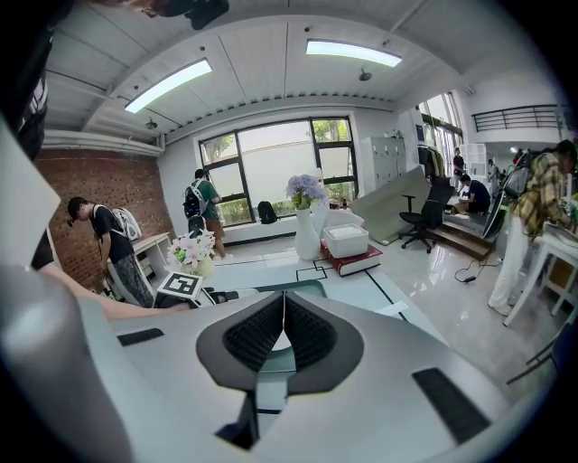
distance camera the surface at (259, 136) 8.8 ft.
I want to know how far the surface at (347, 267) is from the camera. 1.3 ft.
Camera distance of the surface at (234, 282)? 1.5 ft.
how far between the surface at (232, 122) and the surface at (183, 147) 4.2 ft.
